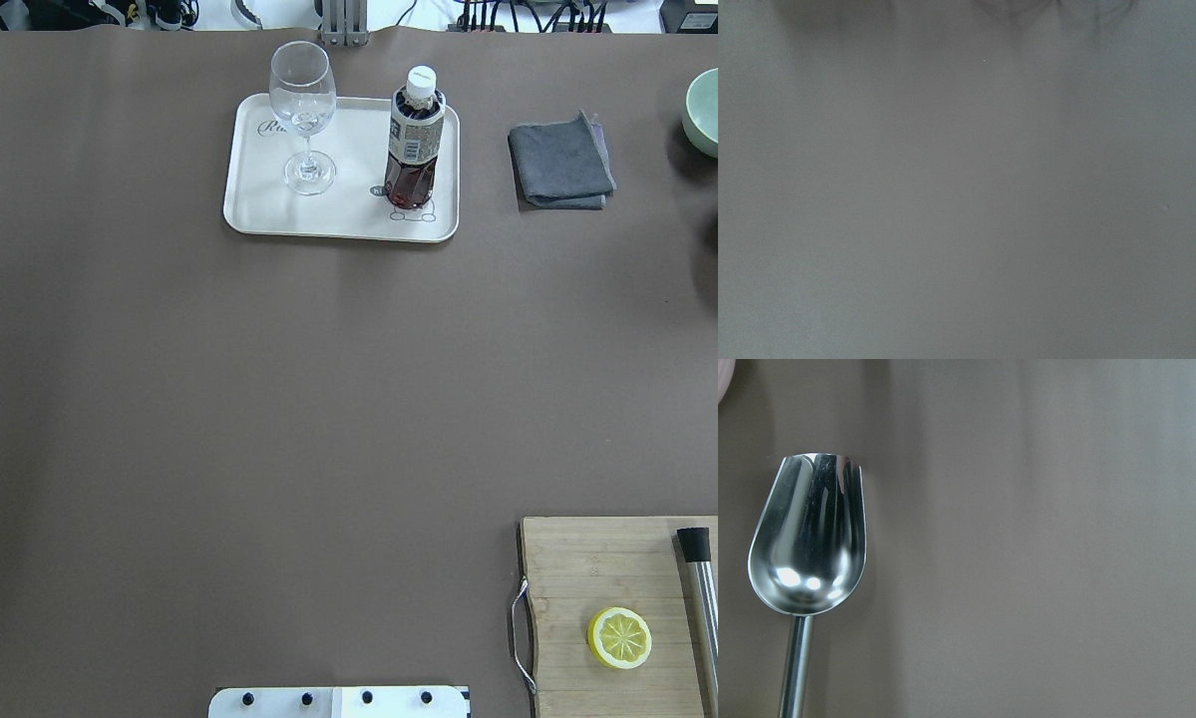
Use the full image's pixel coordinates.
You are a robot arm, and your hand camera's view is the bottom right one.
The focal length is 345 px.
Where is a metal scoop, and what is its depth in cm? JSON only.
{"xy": [808, 538], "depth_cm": 29.5}
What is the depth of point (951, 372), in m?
0.329
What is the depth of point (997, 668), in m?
0.337
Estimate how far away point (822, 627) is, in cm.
33.2
